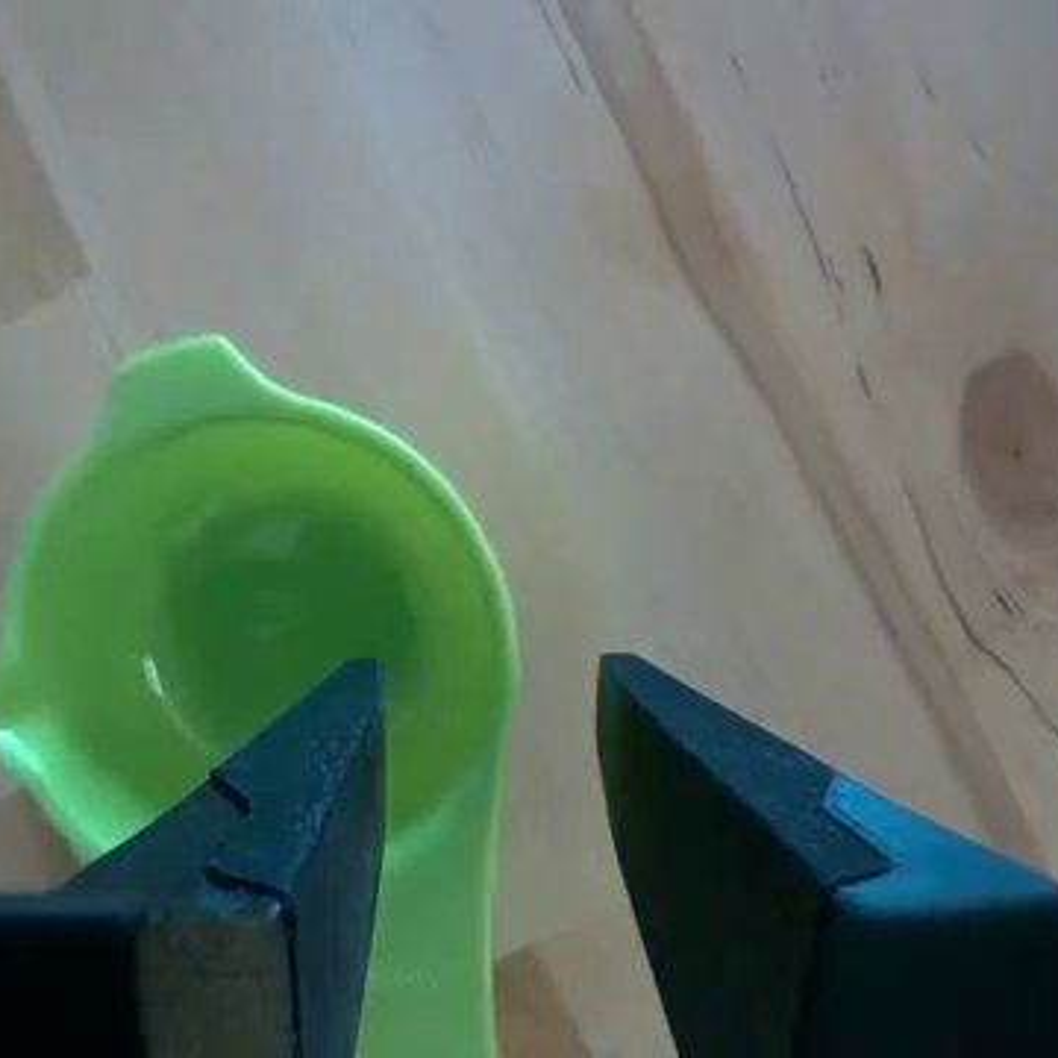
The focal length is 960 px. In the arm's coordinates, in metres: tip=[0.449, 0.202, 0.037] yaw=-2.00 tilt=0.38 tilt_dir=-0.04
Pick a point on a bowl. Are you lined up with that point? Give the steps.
Bowl: pixel (251, 601)
Spot straight below the gripper: (505, 683)
Gap right in the picture ~ -0.040 m
Gap up in the picture ~ 0.007 m
Picture right, in the arm's axes = (cos(yaw), sin(yaw)) = (cos(-2.00), sin(-2.00)) = (-0.416, -0.909)
Picture up, in the arm's axes = (-sin(yaw), cos(yaw)) = (0.909, -0.416)
Move = gap right * picture right + gap up * picture up = -0.040 * (-0.416, -0.909) + 0.007 * (0.909, -0.416) = (0.023, 0.033) m
Goal = tip + move = (0.449, 0.202) + (0.023, 0.033) = (0.472, 0.235) m
Distance to move = sqrt(0.023**2 + 0.033**2) = 0.040 m
Lined up (within 0.02 m)? 0.040 >= 0.02, so no
